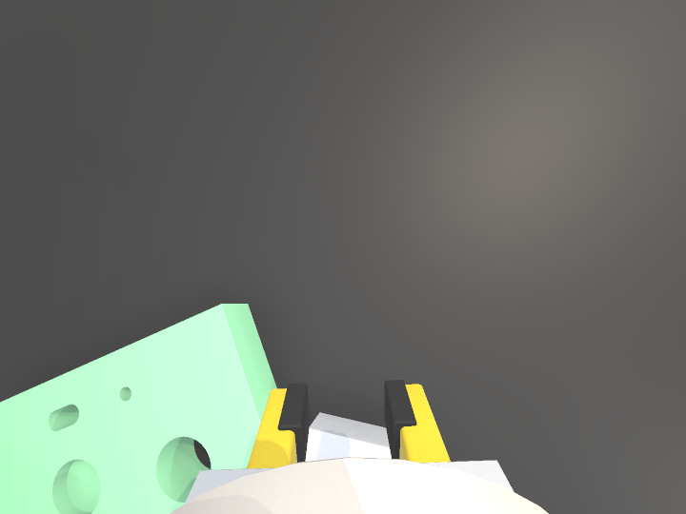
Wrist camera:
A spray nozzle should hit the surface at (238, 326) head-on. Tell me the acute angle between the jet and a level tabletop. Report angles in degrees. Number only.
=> 0
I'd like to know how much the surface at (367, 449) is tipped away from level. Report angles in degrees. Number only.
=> 0
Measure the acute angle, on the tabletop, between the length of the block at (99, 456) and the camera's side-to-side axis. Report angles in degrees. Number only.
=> 23
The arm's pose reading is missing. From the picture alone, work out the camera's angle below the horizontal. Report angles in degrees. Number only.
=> 78
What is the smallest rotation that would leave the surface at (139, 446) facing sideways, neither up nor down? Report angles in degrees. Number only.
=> 90
